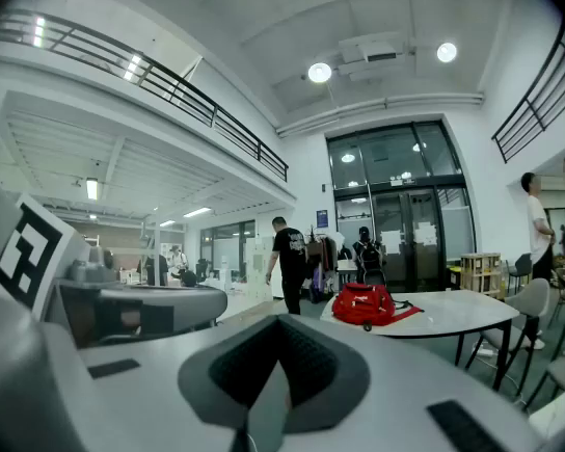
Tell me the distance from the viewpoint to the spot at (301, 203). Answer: 4189 mm
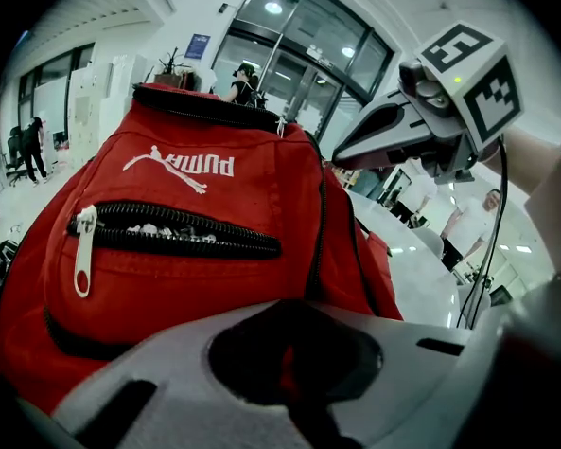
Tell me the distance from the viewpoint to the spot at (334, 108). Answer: 2613 mm
